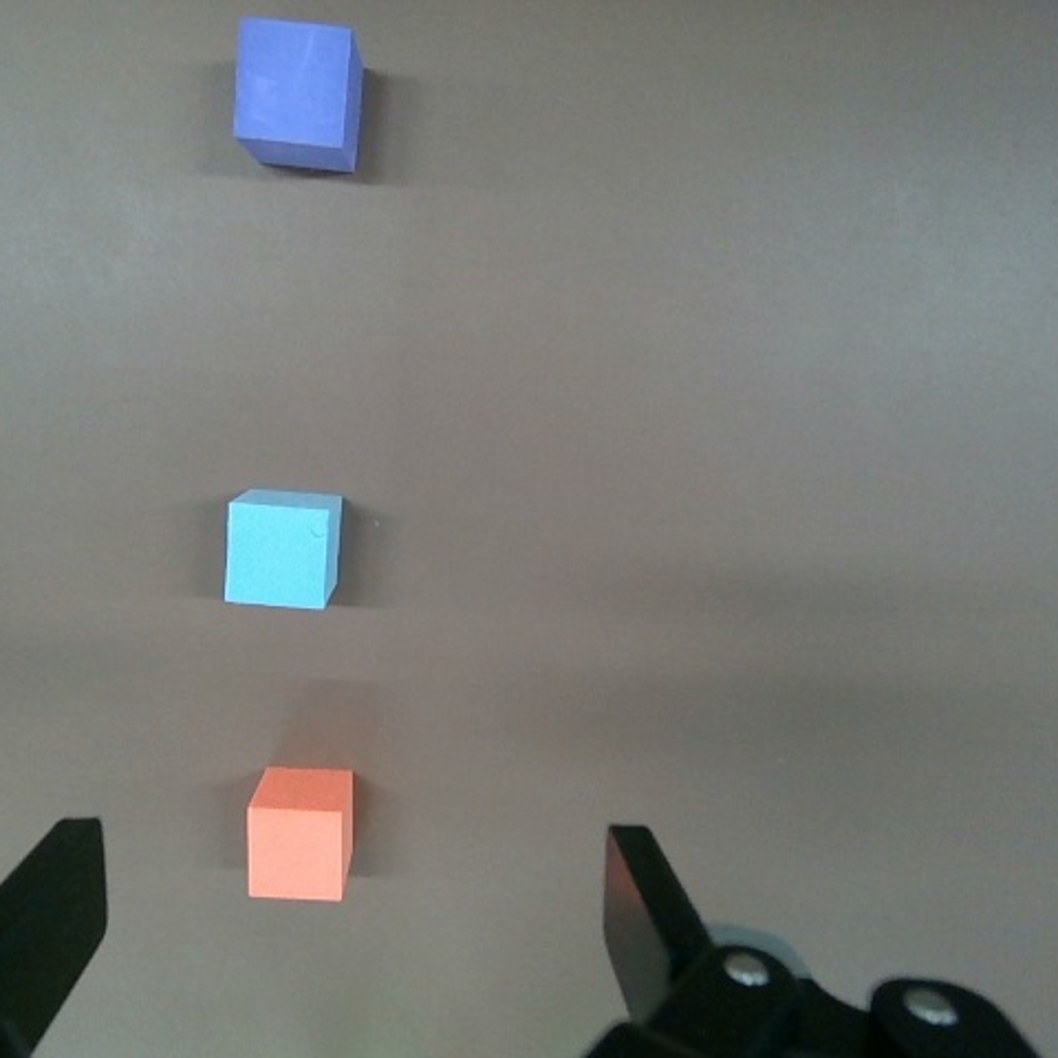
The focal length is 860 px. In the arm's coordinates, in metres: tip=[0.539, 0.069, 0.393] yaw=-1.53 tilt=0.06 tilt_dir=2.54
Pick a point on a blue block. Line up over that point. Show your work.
Blue block: at (298, 67)
Where the gripper would land: (420, 522)
Error right in the image ≈ -0.061 m
Error up in the image ≈ 0.254 m
Image right, in the arm's axes = (cos(yaw), sin(yaw)) = (cos(-1.53), sin(-1.53)) = (0.041, -0.999)
Image up, in the arm's axes = (-sin(yaw), cos(yaw)) = (0.999, 0.041)
Move = error right × image right + error up × image up = -0.061 × (0.041, -0.999) + 0.254 × (0.999, 0.041) = (0.251, 0.071) m
New position = tip + move = (0.539, 0.069) + (0.251, 0.071) = (0.790, 0.140) m
Length of the move = √(0.251² + 0.071²) = 0.261 m
Already lined up (within 0.02 m)? 0.261 ≥ 0.02, so no
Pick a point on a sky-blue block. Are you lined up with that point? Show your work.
Sky-blue block: at (285, 534)
Where the gripper would land: (420, 522)
Error right in the image ≈ -0.076 m
Error up in the image ≈ 0.004 m
Image right, in the arm's axes = (cos(yaw), sin(yaw)) = (cos(-1.53), sin(-1.53)) = (0.041, -0.999)
Image up, in the arm's axes = (-sin(yaw), cos(yaw)) = (0.999, 0.041)
Move = error right × image right + error up × image up = -0.076 × (0.041, -0.999) + 0.004 × (0.999, 0.041) = (0.001, 0.076) m
New position = tip + move = (0.539, 0.069) + (0.001, 0.076) = (0.540, 0.145) m
Length of the move = √(0.001² + 0.076²) = 0.076 m
Lined up (within 0.02 m)? 0.076 ≥ 0.02, so no
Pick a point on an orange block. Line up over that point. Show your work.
Orange block: at (305, 805)
Where the gripper would land: (420, 522)
Error right in the image ≈ -0.074 m
Error up in the image ≈ -0.177 m
Image right, in the arm's axes = (cos(yaw), sin(yaw)) = (cos(-1.53), sin(-1.53)) = (0.041, -0.999)
Image up, in the arm's axes = (-sin(yaw), cos(yaw)) = (0.999, 0.041)
Move = error right × image right + error up × image up = -0.074 × (0.041, -0.999) + (-0.177) × (0.999, 0.041) = (-0.180, 0.067) m
New position = tip + move = (0.539, 0.069) + (-0.180, 0.067) = (0.359, 0.136) m
Length of the move = √((-0.180)² + 0.067²) = 0.192 m
Already lined up (within 0.02 m)? 0.192 ≥ 0.02, so no
